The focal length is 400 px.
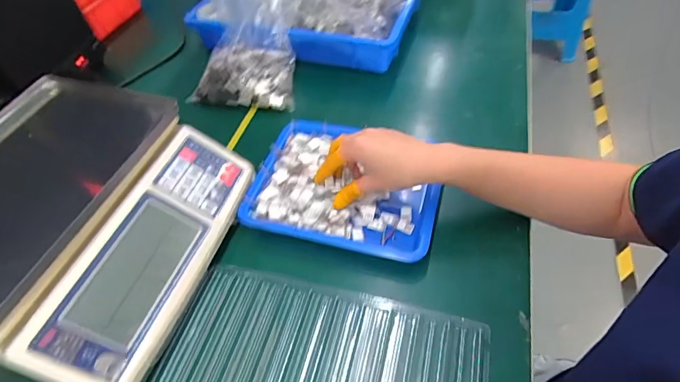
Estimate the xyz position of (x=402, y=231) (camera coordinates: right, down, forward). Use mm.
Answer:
(70, 46, 445)

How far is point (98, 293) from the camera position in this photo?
1.184 ft

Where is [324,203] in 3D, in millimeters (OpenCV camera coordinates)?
(-18, 14, 450)

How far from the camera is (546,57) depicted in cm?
168.7

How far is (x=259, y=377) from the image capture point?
14.71 inches

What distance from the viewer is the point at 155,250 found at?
15.82 inches

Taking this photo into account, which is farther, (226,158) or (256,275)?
(226,158)

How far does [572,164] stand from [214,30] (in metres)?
0.576

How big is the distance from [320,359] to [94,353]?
0.196 m

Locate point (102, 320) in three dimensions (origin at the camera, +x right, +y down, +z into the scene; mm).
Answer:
(-211, 115, 355)

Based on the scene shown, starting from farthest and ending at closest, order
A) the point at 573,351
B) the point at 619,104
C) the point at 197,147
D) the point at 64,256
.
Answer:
1. the point at 619,104
2. the point at 573,351
3. the point at 197,147
4. the point at 64,256

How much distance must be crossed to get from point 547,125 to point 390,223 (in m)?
1.610

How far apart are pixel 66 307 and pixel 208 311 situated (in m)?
0.124

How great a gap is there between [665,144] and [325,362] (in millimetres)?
2128

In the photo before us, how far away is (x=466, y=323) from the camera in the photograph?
1.244 ft

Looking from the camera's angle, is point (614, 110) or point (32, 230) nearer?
point (32, 230)

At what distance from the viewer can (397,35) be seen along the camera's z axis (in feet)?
1.950

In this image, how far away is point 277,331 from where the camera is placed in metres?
0.396

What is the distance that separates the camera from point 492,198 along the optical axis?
1.353ft

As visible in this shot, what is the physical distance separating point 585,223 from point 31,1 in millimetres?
778

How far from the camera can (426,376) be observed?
0.358m

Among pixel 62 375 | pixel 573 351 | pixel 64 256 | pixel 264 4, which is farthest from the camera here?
pixel 573 351
